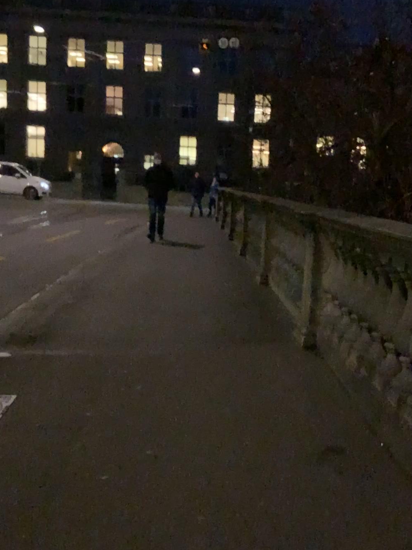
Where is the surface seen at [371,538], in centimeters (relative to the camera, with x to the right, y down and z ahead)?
(60, 95, 240)

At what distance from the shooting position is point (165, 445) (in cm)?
327

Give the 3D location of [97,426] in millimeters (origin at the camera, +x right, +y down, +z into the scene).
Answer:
(-561, 788, 3503)

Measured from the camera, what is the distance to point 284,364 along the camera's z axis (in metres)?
4.62

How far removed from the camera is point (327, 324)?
4790 millimetres

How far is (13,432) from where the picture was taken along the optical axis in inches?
134

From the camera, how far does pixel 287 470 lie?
118 inches

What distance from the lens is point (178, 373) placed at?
174 inches

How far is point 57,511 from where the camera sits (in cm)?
263

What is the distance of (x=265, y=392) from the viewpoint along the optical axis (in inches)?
159

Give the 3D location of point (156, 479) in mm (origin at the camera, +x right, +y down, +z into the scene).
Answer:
(-211, 882, 2902)

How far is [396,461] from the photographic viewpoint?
119 inches
